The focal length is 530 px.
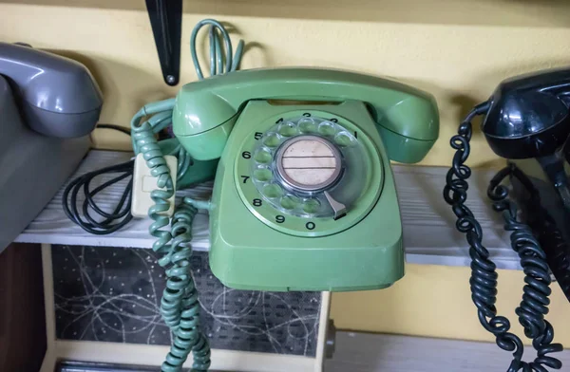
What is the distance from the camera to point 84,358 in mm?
850

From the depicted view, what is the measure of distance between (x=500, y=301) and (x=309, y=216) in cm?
62

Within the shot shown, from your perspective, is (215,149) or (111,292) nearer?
(215,149)

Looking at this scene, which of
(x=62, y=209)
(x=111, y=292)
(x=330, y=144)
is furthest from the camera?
(x=111, y=292)

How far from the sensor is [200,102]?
22.6 inches

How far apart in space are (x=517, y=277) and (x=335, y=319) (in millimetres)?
343

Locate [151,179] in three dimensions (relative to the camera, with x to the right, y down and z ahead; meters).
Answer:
(-0.15, -0.01, 0.61)

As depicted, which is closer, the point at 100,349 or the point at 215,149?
the point at 215,149

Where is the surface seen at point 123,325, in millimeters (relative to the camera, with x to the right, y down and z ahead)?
(-263, 227, 851)

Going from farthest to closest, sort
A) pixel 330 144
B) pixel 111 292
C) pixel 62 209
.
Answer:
pixel 111 292, pixel 62 209, pixel 330 144

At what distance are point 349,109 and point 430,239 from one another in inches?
7.5

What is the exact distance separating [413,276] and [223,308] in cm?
35

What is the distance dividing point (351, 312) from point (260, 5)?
0.61 meters

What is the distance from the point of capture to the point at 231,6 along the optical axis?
0.68 m

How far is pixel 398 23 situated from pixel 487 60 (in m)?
0.13

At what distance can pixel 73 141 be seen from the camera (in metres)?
0.72

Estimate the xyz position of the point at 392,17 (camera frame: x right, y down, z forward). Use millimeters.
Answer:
(138, -215, 670)

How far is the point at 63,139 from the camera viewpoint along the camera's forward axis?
0.68m

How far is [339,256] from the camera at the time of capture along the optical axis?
19.6 inches

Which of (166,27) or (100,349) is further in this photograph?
(100,349)

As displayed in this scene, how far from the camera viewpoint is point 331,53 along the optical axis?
69 centimetres

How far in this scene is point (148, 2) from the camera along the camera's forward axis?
2.15ft

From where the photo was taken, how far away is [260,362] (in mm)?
858
